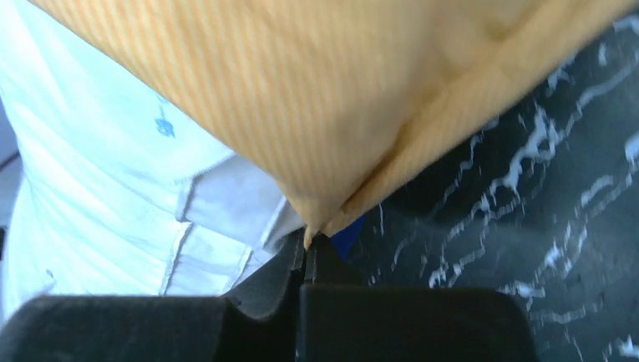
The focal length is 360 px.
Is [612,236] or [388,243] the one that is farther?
[388,243]

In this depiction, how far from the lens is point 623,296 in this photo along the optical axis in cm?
26.1

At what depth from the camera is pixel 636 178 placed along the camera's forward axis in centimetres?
24.2

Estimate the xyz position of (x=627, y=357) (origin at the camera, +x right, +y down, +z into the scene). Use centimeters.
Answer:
(23.9, 13.7, 26.8)

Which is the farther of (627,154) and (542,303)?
(542,303)

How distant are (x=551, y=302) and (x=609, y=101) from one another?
0.533 feet

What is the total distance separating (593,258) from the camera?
10.52 inches

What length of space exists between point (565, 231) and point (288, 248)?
257 millimetres

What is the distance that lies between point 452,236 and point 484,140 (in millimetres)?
91

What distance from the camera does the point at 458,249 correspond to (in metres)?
0.326

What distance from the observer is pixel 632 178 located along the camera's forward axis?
0.798 feet

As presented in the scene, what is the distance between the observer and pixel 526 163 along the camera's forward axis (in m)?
0.279

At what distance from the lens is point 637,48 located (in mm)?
229

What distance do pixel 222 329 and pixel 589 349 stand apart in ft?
1.175

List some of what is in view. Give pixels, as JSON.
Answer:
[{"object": "pillow", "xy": [115, 196]}]

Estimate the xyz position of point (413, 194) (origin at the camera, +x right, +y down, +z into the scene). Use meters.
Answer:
(0.089, 0.013, 0.341)

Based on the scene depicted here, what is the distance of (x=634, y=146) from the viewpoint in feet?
0.786

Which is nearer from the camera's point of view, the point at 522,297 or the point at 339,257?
the point at 339,257
